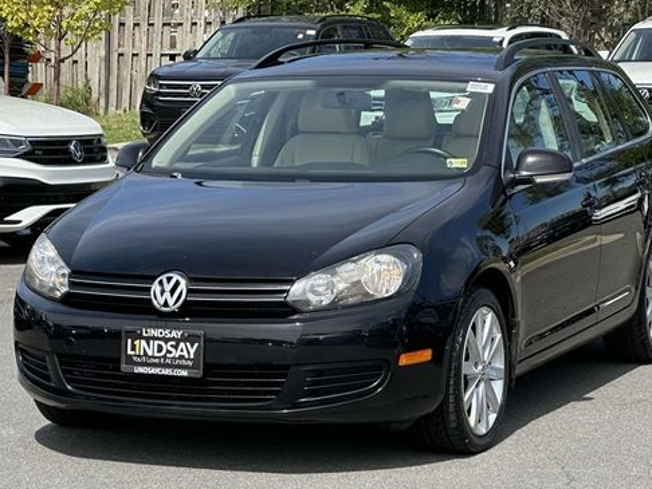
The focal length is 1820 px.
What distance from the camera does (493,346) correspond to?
7.30 metres

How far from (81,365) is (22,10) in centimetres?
1751

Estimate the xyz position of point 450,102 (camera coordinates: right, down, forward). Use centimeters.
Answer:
(55, -63, 805)

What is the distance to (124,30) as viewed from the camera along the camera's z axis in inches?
1187

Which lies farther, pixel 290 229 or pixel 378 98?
pixel 378 98

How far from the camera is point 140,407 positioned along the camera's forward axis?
6.82 m

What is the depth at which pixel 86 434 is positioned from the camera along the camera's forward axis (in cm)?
750

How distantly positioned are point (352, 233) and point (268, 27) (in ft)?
54.7

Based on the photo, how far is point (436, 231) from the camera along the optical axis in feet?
23.0

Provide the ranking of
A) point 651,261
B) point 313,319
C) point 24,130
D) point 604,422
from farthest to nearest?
1. point 24,130
2. point 651,261
3. point 604,422
4. point 313,319

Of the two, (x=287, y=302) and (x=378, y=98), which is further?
(x=378, y=98)

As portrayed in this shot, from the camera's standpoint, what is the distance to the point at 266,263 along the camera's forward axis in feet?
22.1

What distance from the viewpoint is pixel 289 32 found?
76.2ft

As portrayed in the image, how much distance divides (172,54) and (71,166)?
17.0m

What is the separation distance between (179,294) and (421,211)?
1.05 metres

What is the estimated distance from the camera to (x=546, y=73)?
8.67m

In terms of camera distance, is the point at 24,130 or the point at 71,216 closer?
the point at 71,216

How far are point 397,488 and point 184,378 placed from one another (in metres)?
0.88

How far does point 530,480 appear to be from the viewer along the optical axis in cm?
674

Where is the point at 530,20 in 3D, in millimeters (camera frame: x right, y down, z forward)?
(3408, -3732, 30386)

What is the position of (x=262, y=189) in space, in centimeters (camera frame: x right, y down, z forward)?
(-27, -23, 762)

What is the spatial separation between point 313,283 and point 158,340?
608 mm

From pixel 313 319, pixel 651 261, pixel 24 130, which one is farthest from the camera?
pixel 24 130
